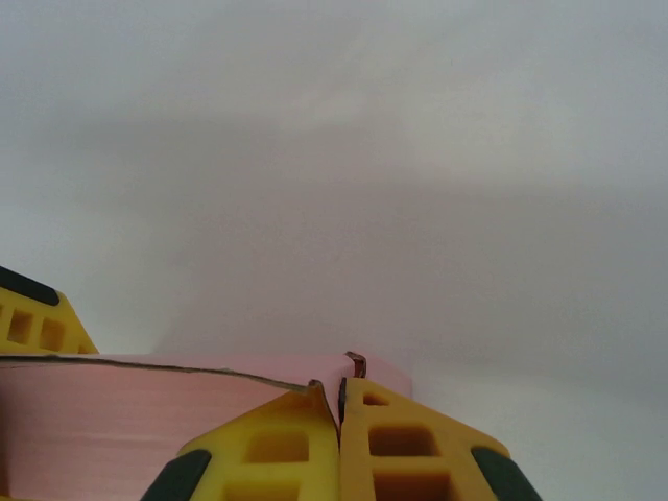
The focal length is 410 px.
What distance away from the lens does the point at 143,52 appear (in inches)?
11.93

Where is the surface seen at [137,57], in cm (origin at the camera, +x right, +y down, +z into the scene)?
(-14.9, -14.4, 30.3)

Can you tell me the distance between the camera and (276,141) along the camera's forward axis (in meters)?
0.247

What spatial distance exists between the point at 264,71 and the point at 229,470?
0.837 ft

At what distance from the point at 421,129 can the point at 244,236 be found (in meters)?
0.115

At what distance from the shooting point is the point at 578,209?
0.620 ft

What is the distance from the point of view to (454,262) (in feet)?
0.650

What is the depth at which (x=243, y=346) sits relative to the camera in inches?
8.51

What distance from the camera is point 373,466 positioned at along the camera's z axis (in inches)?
2.37

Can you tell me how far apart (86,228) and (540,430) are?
286 mm

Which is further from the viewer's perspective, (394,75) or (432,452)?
(394,75)

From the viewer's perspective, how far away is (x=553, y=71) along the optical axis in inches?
8.29

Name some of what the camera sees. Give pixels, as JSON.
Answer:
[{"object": "paper box", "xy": [125, 416]}]

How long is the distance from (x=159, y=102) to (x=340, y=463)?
11.36 inches

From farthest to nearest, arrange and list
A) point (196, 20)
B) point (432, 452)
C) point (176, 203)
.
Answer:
1. point (196, 20)
2. point (176, 203)
3. point (432, 452)

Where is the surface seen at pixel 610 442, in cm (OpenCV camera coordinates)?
(11.0, 7.7, 16.2)

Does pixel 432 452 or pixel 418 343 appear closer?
pixel 432 452

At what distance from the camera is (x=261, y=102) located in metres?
0.258
